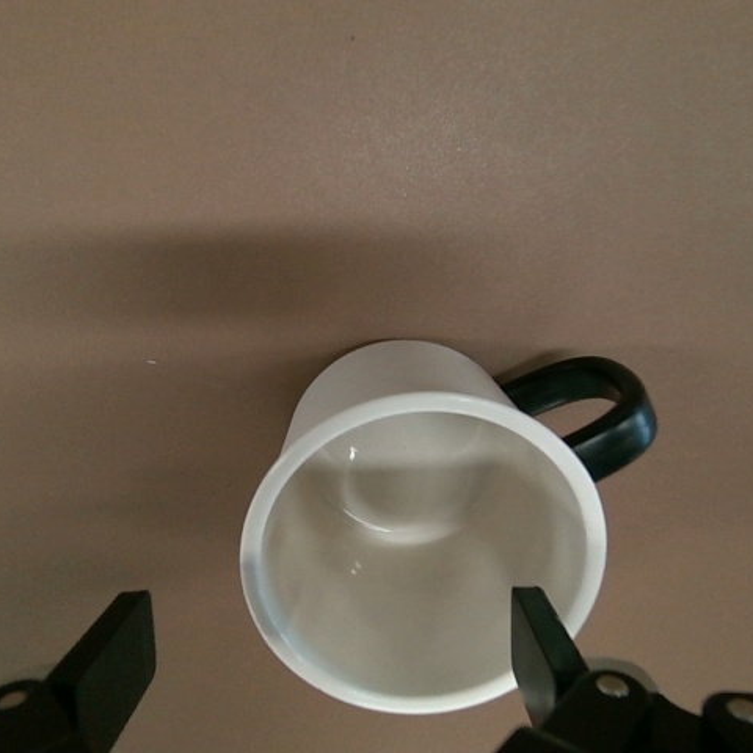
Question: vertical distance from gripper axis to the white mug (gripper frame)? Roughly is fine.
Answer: 3 millimetres up

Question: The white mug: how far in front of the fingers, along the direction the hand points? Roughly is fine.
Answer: ~79 millimetres

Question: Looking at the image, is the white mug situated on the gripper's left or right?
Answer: right

